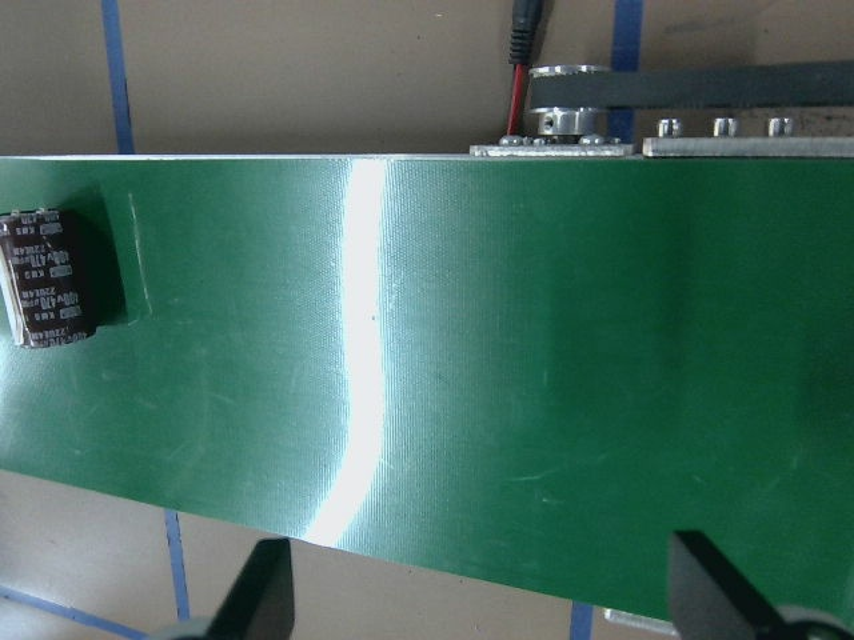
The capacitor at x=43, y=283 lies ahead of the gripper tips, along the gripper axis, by 0.088 metres.
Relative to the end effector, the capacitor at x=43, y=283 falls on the left.
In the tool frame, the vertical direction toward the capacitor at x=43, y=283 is up.
